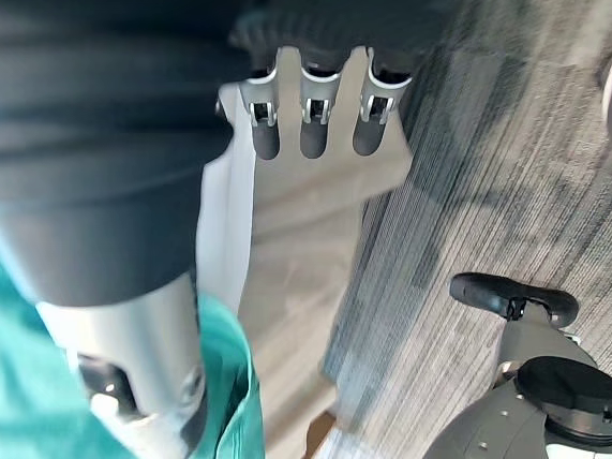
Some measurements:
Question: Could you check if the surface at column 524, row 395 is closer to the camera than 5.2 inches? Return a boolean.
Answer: False

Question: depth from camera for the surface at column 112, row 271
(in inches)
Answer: 2.4

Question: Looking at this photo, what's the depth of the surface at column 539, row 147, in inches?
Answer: 21.1

